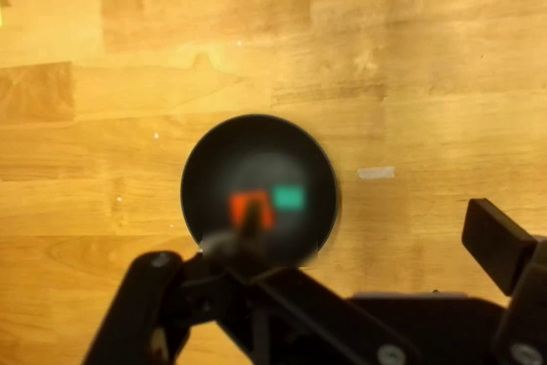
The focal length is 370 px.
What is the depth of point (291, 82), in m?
0.431
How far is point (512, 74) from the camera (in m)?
0.389
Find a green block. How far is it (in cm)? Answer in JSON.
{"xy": [287, 193], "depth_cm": 44.2}
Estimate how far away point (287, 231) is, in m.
0.444
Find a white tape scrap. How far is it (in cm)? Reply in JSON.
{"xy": [375, 173], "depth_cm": 42.3}
